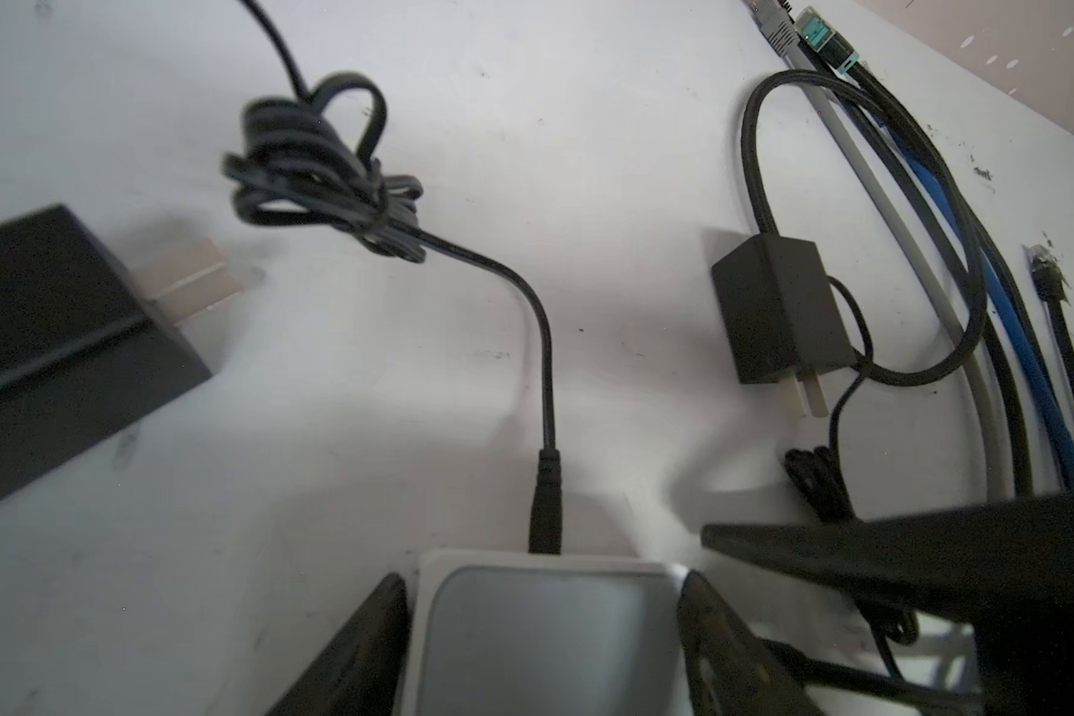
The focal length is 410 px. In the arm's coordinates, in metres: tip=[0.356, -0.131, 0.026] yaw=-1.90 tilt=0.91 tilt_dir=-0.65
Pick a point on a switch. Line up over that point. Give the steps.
Switch: at (547, 646)
Where the gripper would land: (536, 594)
Error right in the image ~ 0.000 m
Error up in the image ~ -0.009 m
Image right, in the arm's axes = (cos(yaw), sin(yaw)) = (cos(-1.90), sin(-1.90)) = (-0.323, -0.946)
Image up, in the arm's axes = (-sin(yaw), cos(yaw)) = (0.946, -0.323)
Move = error right * image right + error up * image up = 0.000 * (-0.323, -0.946) + (-0.009) * (0.946, -0.323) = (-0.009, 0.003) m
Goal = tip + move = (0.356, -0.131) + (-0.009, 0.003) = (0.347, -0.128) m
Distance to move = sqrt((-0.009)**2 + 0.003**2) = 0.009 m
Lined up before moving (within 0.02 m)? 0.009 < 0.02, so yes
